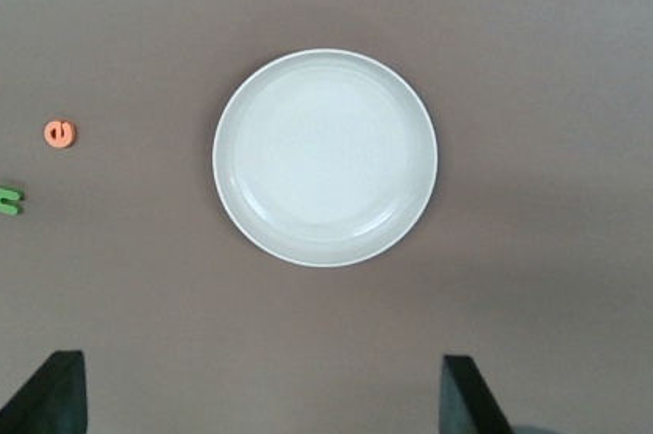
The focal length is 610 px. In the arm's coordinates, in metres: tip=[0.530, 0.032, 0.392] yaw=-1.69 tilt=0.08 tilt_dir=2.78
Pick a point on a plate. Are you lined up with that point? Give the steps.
Plate: pixel (324, 138)
Going straight down, the gripper lands at: (300, 130)
Gap right in the picture ≈ 0.021 m
Gap up in the picture ≈ -0.008 m
Picture right, in the arm's axes = (cos(yaw), sin(yaw)) = (cos(-1.69), sin(-1.69)) = (-0.119, -0.993)
Picture up, in the arm's axes = (-sin(yaw), cos(yaw)) = (0.993, -0.119)
Move = gap right × picture right + gap up × picture up = 0.021 × (-0.119, -0.993) + (-0.008) × (0.993, -0.119) = (-0.010, -0.020) m
New position = tip + move = (0.530, 0.032) + (-0.010, -0.020) = (0.520, 0.012) m
Length of the move = √((-0.010)² + (-0.020)²) = 0.022 m
Lined up (within 0.02 m)? 0.022 ≥ 0.02, so no
